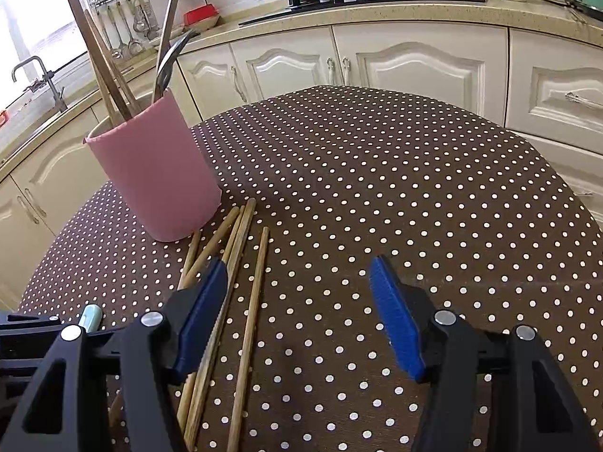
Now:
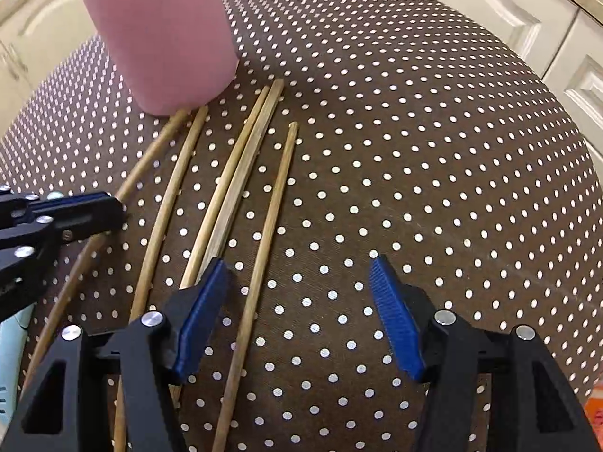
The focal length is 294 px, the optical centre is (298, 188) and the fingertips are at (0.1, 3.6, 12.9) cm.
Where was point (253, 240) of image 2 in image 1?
[244, 316]
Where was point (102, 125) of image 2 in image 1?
[123, 253]
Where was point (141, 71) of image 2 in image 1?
[148, 208]
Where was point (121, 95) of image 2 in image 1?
[136, 229]
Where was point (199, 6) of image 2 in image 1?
[176, 154]
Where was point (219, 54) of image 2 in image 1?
[200, 186]
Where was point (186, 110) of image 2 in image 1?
[187, 234]
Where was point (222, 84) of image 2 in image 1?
[211, 211]
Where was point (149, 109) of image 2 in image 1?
[159, 237]
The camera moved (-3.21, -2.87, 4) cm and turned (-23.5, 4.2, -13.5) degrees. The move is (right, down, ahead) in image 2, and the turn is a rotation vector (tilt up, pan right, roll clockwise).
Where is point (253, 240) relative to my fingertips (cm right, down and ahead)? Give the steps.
In image 1: (244, 316)
Lens distortion: too large to triangulate
Depth by eye: about 13.1 cm
Right of the camera = (x - centre x) * depth / focal length = (253 - 298) * 13.1 / 294 = -2.0 cm
Down from the camera = (y - centre y) * depth / focal length = (240 - 188) * 13.1 / 294 = 2.3 cm
From the fingertips = (right, down, depth) - fingertips = (-2.0, 2.3, 13.1) - (0.1, 3.6, 12.9) = (-2.1, -1.3, 0.2) cm
Between the fingers? maybe
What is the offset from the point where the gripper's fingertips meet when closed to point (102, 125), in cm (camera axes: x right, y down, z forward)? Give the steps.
In image 1: (123, 253)
Lens distortion: too large to triangulate
Depth by eye: about 17.5 cm
Right of the camera: about -14.2 cm
Down from the camera: about -4.6 cm
From the fingertips = (right, down, depth) - fingertips = (-14.2, -4.6, 17.5) - (0.1, 3.6, 12.9) = (-14.3, -8.2, 4.6) cm
Between the fingers? no
